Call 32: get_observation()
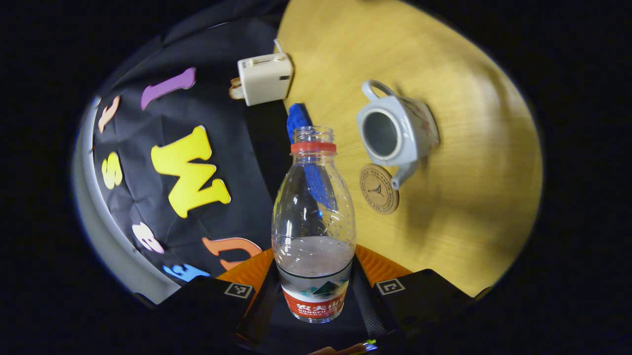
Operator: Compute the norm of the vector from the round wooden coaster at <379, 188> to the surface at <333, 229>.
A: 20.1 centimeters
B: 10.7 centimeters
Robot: A
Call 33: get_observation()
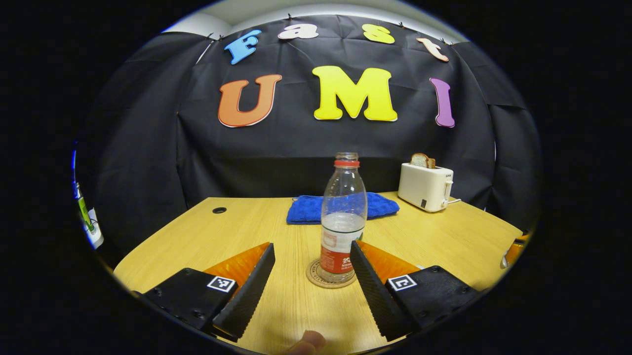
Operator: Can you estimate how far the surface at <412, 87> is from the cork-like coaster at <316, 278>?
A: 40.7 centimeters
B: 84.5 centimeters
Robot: B
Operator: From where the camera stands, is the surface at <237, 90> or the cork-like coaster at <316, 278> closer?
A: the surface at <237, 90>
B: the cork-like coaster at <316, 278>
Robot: B
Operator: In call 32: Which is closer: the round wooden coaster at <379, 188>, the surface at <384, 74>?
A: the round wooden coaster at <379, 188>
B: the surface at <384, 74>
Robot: B
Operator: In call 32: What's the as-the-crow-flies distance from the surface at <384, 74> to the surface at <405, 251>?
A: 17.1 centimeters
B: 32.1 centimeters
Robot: B
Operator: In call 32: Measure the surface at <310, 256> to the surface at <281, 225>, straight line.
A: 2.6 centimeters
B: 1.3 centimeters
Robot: A
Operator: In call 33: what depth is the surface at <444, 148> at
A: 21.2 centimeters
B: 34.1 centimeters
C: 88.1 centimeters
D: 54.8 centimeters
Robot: D
